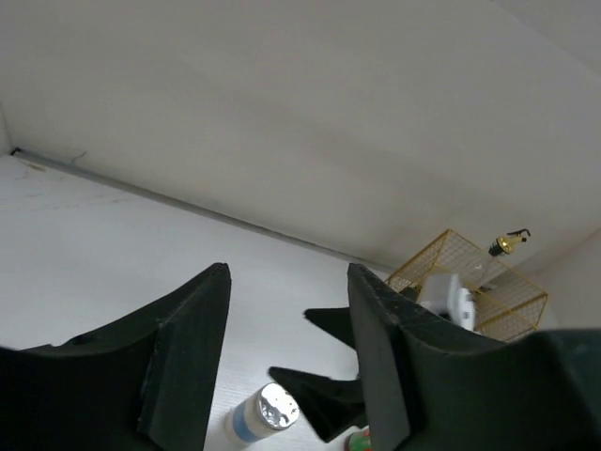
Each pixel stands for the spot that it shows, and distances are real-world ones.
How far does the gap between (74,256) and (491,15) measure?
0.732 m

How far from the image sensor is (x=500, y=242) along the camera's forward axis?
0.655 m

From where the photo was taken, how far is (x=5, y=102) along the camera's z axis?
60.9 centimetres

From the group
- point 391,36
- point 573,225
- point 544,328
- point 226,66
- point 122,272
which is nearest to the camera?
point 391,36

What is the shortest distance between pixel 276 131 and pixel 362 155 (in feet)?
0.540

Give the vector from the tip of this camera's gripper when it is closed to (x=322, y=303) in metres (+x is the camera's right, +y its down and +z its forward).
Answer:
(0.047, 0.138, 0.628)

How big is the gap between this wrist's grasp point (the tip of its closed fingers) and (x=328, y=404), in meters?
0.211

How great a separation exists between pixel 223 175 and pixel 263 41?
0.893 ft

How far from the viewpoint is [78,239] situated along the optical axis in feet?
2.060

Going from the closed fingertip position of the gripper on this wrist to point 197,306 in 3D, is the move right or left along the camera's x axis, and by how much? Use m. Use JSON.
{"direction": "left", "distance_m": 0.024}

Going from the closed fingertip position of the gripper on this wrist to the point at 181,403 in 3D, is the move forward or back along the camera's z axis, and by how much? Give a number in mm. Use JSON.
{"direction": "back", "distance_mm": 60}

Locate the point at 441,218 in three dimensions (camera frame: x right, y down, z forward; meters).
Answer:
(0.307, -0.027, 0.813)

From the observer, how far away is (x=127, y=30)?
0.520 m

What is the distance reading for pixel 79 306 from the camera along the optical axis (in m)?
0.567

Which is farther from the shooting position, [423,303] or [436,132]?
[436,132]

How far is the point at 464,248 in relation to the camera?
33.17 inches

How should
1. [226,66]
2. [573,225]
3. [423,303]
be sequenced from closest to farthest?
[423,303]
[226,66]
[573,225]

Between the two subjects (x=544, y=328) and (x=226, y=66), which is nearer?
(x=226, y=66)

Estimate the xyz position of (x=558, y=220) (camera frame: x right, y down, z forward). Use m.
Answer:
(0.572, -0.023, 0.816)

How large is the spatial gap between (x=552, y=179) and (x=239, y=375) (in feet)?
2.309

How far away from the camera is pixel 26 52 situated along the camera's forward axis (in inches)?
21.54

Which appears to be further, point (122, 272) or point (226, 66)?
point (122, 272)

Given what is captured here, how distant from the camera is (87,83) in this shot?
581 millimetres

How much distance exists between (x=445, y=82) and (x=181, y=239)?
544 mm

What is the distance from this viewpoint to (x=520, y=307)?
2.685 ft

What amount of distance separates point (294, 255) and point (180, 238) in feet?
0.806

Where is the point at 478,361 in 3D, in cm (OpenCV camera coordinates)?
(2.1, 1.6, 4.4)
